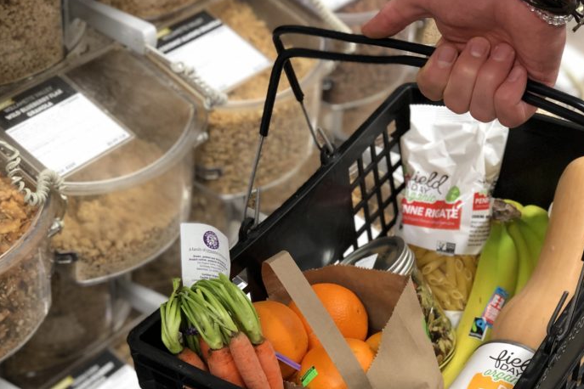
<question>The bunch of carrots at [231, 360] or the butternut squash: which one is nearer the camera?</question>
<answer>the bunch of carrots</answer>
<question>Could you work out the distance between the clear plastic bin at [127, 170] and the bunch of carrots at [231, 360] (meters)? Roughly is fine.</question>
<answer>approx. 0.5m</answer>
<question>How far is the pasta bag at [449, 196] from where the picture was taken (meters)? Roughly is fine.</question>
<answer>approx. 1.7m</answer>
